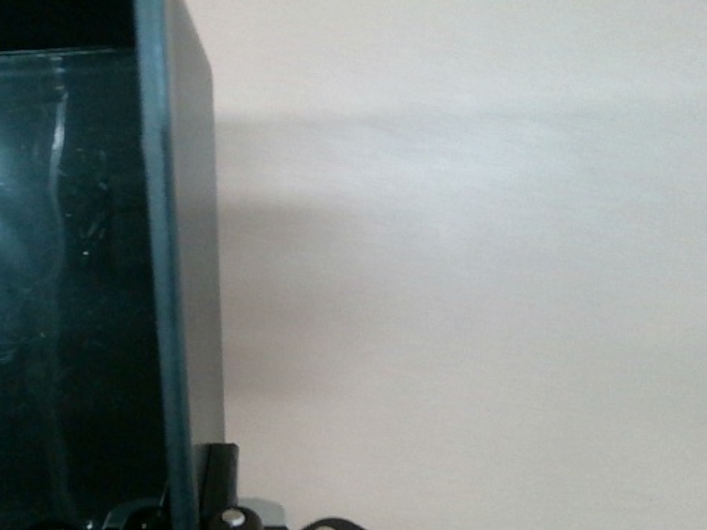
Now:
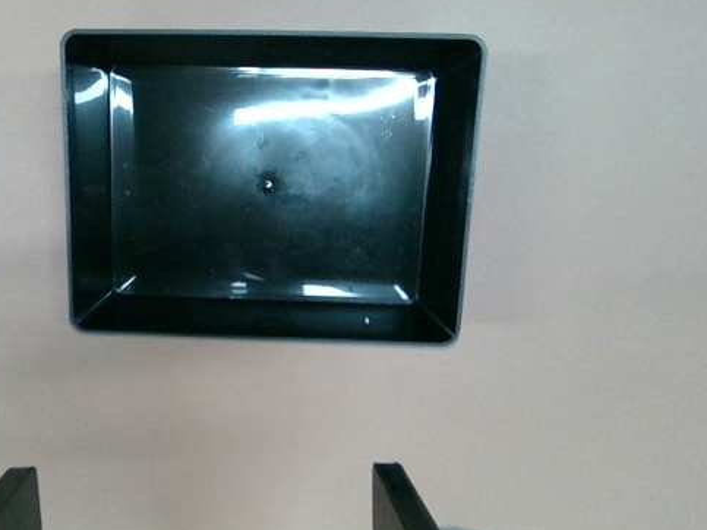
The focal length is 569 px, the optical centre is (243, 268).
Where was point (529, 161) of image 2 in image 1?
out of view
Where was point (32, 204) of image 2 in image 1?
hidden
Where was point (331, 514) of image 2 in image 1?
out of view
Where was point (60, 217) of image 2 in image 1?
hidden
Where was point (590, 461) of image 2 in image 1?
out of view
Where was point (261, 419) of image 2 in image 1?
out of view
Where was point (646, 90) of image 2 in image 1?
out of view
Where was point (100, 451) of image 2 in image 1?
out of view
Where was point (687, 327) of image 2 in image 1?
out of view
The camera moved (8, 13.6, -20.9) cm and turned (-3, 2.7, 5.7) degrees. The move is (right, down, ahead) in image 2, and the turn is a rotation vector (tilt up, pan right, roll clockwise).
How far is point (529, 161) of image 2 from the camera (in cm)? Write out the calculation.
Match in image 1: out of view, so can't triangulate
Estimated depth ≈ 51.9 cm
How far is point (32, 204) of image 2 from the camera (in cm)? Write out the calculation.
Match in image 1: hidden, so can't triangulate
Estimated depth ≈ 56.2 cm
